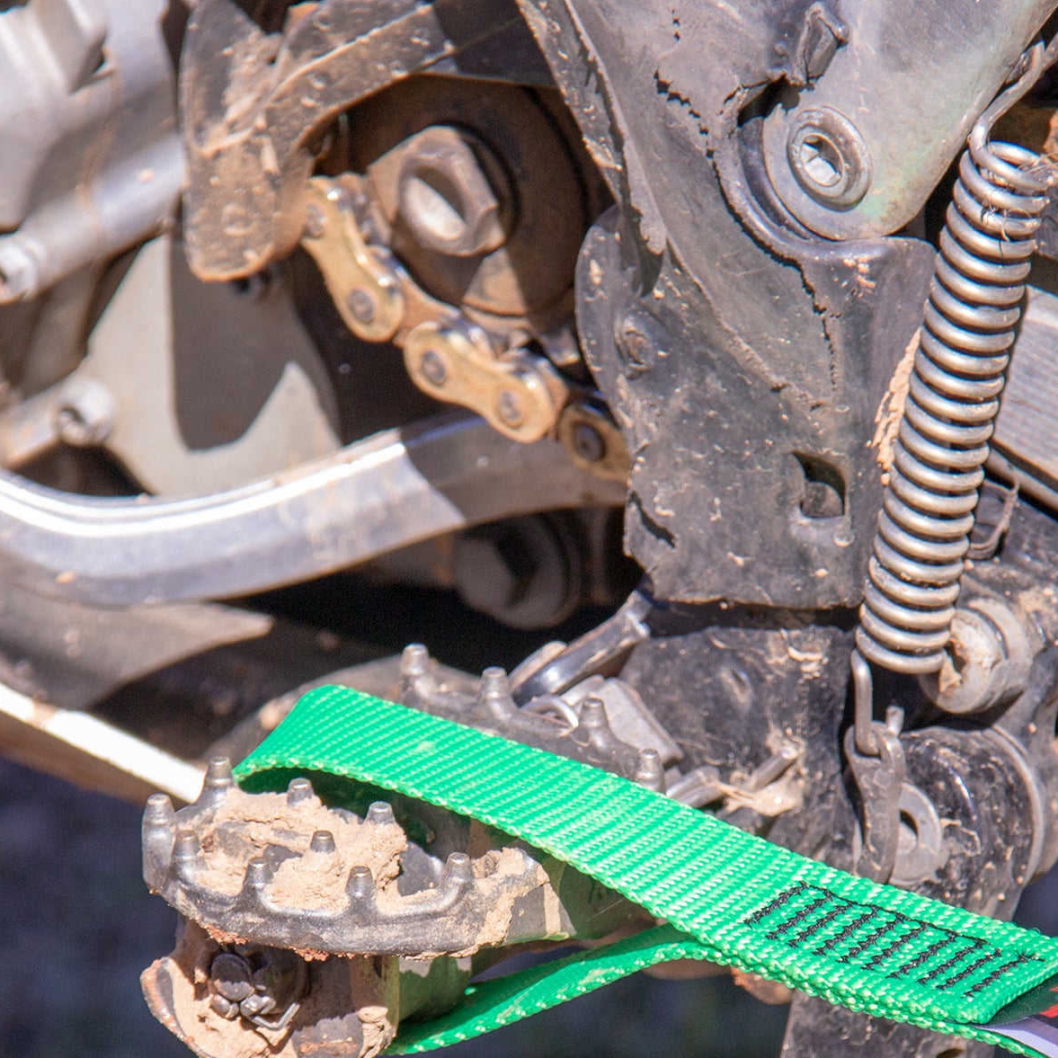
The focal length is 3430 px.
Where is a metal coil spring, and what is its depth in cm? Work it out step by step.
Position in the image: (953, 400)
Endpoints: (893, 670), (1034, 55)
Apparent size = sqrt((1034 - 893)^2 + (670 - 55)^2) = 631 px
Actual size: about 12.0 cm
Depth = focal length * actual size / apparent size = 3430 * 12.0 / 631 = 65.2 cm
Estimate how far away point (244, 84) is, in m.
0.739
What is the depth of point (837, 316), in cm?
64.8
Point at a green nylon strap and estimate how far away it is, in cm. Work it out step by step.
Position in the image: (678, 866)
Endpoints: (289, 715), (1023, 988)
Apparent size = sqrt((1023 - 289)^2 + (988 - 715)^2) = 783 px
Actual size: about 14.7 cm
Depth = focal length * actual size / apparent size = 3430 * 14.7 / 783 = 64.4 cm
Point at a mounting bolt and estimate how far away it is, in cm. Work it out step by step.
Position in the image: (449, 191)
Endpoints: (406, 139), (493, 251)
Apparent size = sqrt((493 - 406)^2 + (251 - 139)^2) = 142 px
Actual size: about 3.1 cm
Depth = focal length * actual size / apparent size = 3430 * 3.1 / 142 = 74.9 cm
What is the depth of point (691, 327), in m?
0.669
